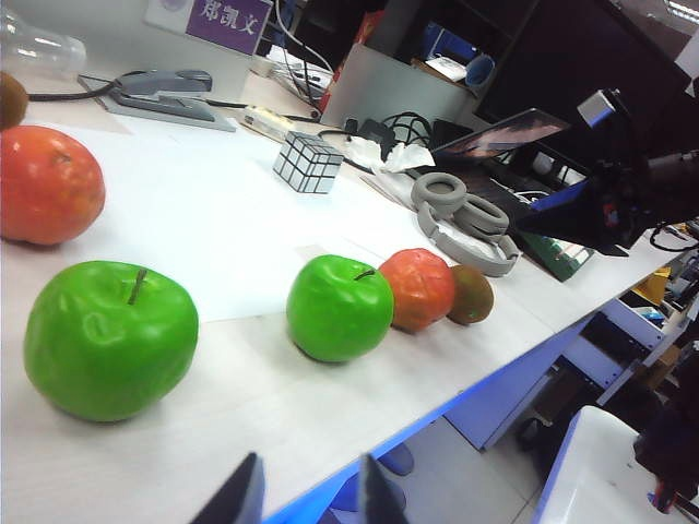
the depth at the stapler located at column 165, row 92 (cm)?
62.9 cm

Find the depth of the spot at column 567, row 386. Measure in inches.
60.9 in

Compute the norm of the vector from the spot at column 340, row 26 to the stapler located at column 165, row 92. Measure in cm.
56.6 cm

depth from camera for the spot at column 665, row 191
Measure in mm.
417 mm

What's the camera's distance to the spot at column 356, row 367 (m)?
0.390 m

